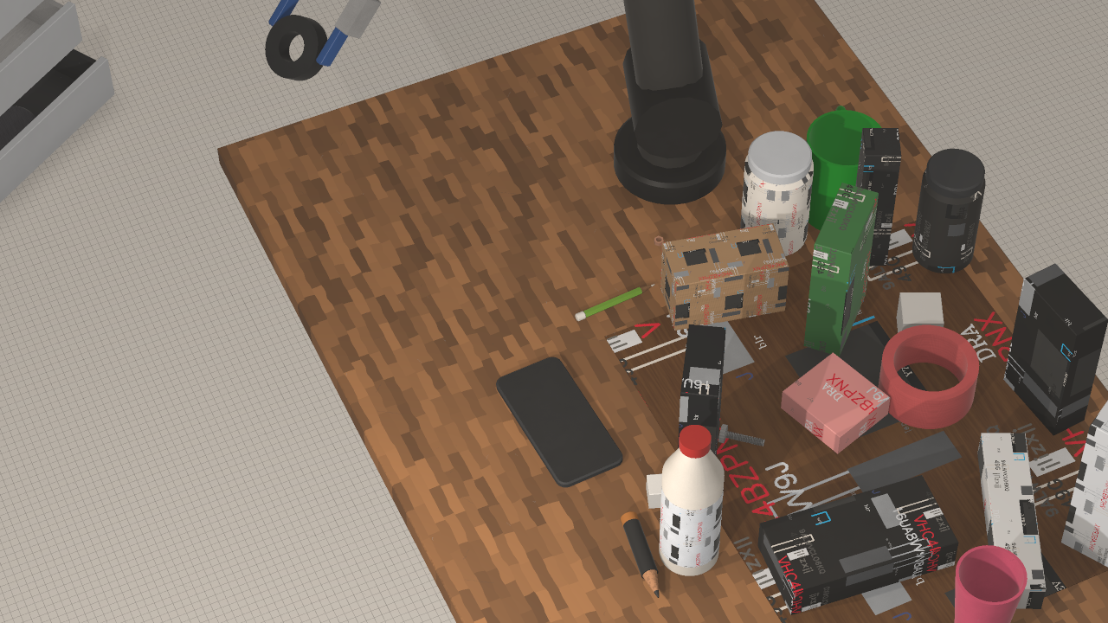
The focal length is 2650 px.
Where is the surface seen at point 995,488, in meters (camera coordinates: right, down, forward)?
(0.439, 0.176, 2.636)

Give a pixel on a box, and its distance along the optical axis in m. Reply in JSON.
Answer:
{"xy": [857, 544], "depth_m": 2.589}

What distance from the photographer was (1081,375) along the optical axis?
2659 mm

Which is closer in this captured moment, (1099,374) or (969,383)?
(969,383)

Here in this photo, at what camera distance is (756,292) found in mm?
2796

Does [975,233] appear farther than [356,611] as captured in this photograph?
No

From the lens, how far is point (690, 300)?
2780 millimetres

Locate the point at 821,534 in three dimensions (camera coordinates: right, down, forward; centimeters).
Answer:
(26.3, 21.9, 259.7)

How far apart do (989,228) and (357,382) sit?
1296 millimetres

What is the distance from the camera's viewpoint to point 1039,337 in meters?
2.664

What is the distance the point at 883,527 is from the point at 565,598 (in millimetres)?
320

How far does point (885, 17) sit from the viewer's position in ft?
13.217

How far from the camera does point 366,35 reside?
4.014 m

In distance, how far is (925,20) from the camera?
4024 millimetres

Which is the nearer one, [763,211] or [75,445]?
[763,211]

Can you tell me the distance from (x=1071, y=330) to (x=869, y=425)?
24.2 cm

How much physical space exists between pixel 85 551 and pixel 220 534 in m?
0.174

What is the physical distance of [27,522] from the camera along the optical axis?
3.448 m
